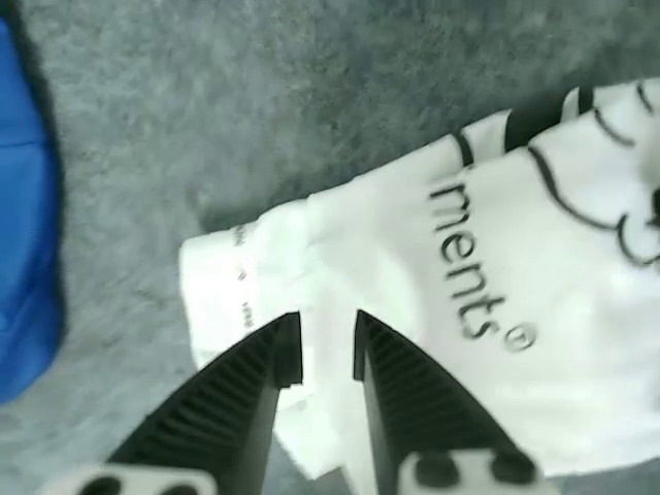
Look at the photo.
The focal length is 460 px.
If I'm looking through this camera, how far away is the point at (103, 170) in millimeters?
approx. 181 mm
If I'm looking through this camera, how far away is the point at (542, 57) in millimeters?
approx. 174 mm
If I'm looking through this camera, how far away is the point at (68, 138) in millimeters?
approx. 177 mm
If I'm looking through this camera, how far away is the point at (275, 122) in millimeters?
approx. 178 mm
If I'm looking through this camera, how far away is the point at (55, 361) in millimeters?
approx. 205 mm
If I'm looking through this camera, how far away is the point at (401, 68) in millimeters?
approx. 174 mm
